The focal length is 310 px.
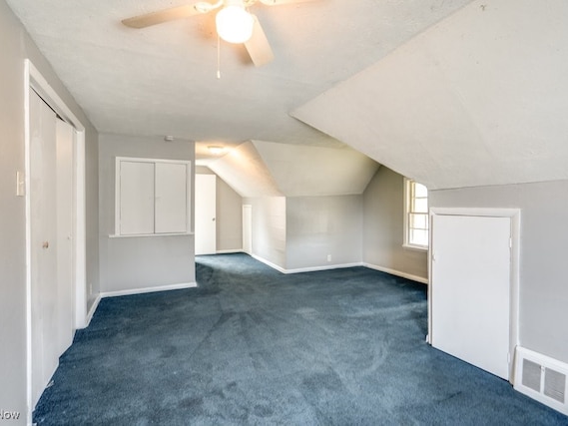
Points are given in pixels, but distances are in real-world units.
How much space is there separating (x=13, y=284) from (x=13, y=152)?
26.3 inches

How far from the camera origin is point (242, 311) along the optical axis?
12.4 ft

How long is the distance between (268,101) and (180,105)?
906 mm

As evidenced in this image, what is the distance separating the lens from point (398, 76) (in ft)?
6.98

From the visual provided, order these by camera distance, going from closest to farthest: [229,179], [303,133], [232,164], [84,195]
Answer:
[84,195], [303,133], [232,164], [229,179]

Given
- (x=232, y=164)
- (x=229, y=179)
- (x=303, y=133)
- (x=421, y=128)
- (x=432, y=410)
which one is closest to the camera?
(x=432, y=410)

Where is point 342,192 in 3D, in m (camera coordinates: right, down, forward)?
(1.21, -0.43, 6.33)

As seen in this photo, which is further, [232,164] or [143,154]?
[232,164]

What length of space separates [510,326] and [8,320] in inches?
124

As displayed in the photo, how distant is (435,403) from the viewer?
2055 mm

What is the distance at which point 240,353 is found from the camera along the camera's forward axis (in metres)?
2.74

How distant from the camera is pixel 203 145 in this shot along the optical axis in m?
5.24

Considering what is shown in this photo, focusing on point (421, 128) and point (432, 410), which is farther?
point (421, 128)

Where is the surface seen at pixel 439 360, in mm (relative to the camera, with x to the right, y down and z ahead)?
(1324, 1257, 2620)

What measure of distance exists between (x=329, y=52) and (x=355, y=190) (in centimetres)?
455

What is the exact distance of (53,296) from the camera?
7.93 feet

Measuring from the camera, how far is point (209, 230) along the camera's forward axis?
8.05 m

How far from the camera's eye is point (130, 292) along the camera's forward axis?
4.45 m

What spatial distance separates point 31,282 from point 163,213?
292 centimetres

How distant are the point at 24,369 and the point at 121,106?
2.44 m

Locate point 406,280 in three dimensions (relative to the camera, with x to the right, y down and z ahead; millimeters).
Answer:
(2088, 1154, 5239)

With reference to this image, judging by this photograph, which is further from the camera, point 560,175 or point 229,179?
point 229,179

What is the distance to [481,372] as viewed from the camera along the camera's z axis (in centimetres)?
243
